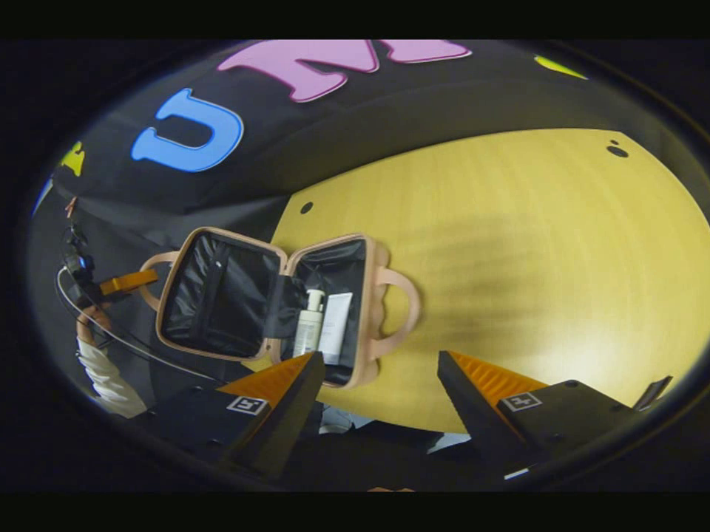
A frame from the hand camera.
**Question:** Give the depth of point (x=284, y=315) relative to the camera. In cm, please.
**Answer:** 44.6 cm

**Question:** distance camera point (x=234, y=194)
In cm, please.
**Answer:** 65.0 cm

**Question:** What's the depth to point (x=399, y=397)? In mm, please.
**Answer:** 293 mm

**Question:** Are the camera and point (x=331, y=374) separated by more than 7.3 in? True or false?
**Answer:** true

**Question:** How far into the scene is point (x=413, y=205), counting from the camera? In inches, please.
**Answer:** 16.8 in

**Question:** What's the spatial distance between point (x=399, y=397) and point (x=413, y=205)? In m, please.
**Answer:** 0.406 m

